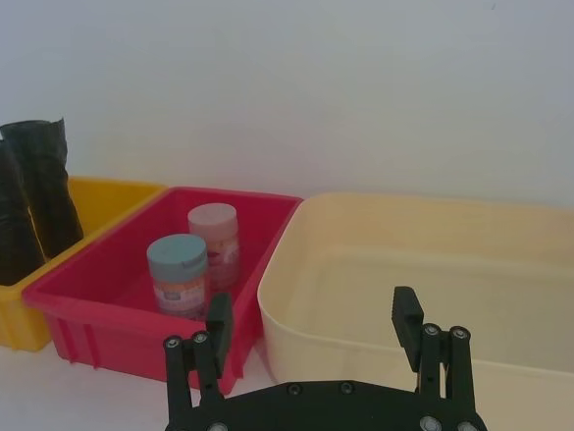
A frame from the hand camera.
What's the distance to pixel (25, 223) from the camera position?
14.5 in
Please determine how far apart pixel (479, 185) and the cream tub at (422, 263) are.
4.9 in
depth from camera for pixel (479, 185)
18.5 in
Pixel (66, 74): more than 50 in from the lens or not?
no
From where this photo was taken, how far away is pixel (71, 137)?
22.7 in
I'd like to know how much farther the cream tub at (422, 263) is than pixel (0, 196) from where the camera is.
4.3 in
